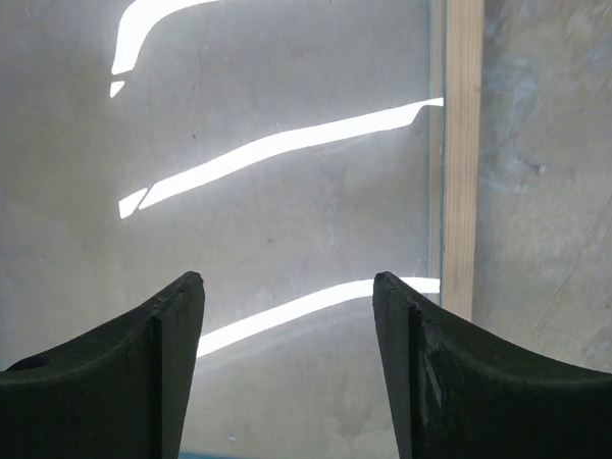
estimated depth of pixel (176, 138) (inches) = 9.2
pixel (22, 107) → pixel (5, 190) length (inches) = 2.1
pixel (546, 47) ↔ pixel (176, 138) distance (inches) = 7.0
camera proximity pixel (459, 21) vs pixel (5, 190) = pixel (459, 21)
